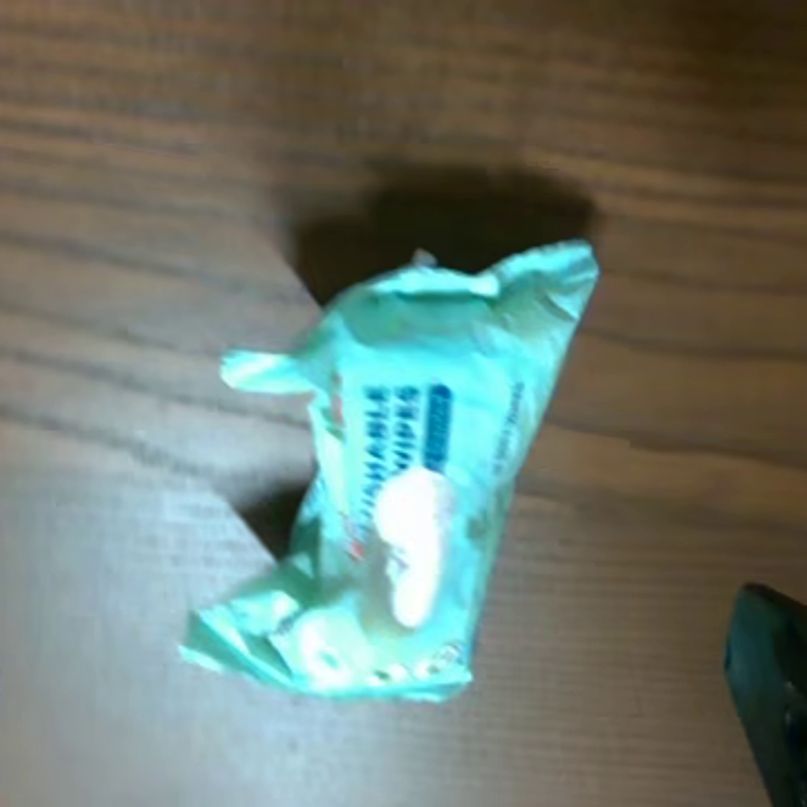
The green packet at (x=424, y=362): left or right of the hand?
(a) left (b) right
(b)
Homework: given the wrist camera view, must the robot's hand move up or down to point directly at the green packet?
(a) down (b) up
(b)
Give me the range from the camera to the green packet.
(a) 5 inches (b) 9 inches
(a)
